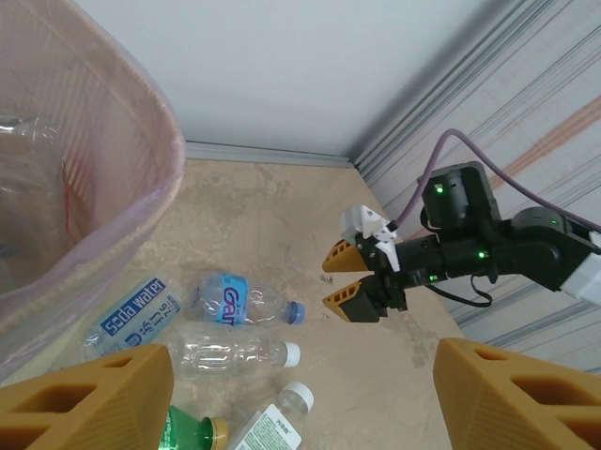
To bring the jaws onto the green bottle at (184, 433) vertically in the wrist view, the gripper should travel twenty-five centimetres down.
The approach depth from the fingertips to the green bottle at (184, 433) is about fourteen centimetres.
Taken left-right from the claw, the green bottle at (184, 433) is located ten centimetres to the left.
